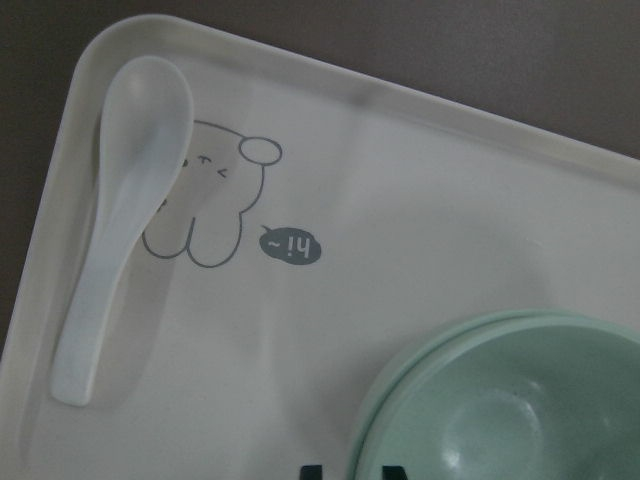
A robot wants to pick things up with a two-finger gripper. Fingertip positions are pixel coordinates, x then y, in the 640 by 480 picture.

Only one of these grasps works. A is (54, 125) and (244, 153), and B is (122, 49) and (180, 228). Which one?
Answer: A

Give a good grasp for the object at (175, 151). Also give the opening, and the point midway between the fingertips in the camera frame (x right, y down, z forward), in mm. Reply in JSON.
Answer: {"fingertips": [[73, 227], [175, 248]], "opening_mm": 43, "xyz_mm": [-84, -2, 199]}

